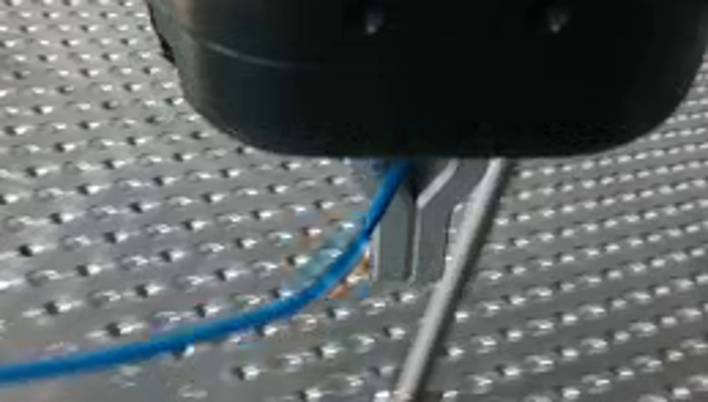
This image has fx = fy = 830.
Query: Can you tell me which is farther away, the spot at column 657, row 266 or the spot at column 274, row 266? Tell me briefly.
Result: The spot at column 657, row 266, by depth.
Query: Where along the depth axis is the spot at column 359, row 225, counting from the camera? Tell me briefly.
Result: Its depth is about 0.330m.
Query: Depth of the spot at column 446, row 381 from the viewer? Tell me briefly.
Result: I'd estimate 0.270m.
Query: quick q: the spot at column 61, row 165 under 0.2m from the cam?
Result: No.
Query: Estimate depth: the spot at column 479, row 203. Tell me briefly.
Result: Around 0.210m.
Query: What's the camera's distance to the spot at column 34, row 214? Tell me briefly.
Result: 0.286m from the camera.
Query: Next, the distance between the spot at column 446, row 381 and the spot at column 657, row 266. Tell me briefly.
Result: Around 0.138m, point to point.
